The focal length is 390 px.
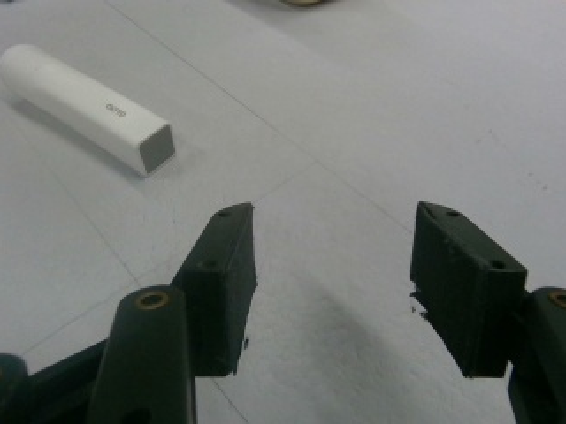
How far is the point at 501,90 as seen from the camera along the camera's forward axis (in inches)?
8.75

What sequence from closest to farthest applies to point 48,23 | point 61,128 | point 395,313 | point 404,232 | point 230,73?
1. point 395,313
2. point 404,232
3. point 61,128
4. point 230,73
5. point 48,23

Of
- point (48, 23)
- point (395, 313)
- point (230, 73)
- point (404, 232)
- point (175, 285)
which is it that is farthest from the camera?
point (48, 23)

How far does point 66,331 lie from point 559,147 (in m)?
0.237

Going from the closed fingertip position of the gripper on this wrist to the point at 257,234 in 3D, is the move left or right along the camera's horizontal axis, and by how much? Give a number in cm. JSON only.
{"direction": "left", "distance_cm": 2.4}

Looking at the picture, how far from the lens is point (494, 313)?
69mm

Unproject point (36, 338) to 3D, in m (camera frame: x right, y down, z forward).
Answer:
(-0.079, 0.040, 0.126)

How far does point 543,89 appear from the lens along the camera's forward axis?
226 mm

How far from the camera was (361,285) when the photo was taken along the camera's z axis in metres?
0.142

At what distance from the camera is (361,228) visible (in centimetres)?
15.7

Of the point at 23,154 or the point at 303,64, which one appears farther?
the point at 303,64

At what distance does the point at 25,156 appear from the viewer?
17.3cm

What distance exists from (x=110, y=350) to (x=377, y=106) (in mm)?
184

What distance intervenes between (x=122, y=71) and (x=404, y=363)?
7.90 inches

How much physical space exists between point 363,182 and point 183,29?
6.30 inches

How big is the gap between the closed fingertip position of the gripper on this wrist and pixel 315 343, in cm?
4.1

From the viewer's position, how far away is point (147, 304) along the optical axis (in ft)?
0.221

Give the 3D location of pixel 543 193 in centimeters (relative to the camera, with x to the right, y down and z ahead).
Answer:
(12.2, -0.9, 17.4)

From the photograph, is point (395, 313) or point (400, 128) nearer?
point (395, 313)

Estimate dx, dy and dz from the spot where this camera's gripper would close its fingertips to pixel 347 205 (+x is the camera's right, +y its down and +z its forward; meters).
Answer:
(0.014, -0.009, 0.052)

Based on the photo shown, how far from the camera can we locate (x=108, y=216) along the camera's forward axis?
155mm

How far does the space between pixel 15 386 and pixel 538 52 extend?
1.046ft

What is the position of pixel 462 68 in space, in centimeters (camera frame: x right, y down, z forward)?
(11.3, -9.0, 23.5)

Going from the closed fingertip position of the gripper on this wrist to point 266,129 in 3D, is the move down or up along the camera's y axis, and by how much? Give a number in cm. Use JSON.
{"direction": "up", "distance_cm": 4.7}

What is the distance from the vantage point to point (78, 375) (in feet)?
0.207

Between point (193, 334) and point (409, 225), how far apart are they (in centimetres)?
11.2

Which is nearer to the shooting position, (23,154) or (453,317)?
(453,317)
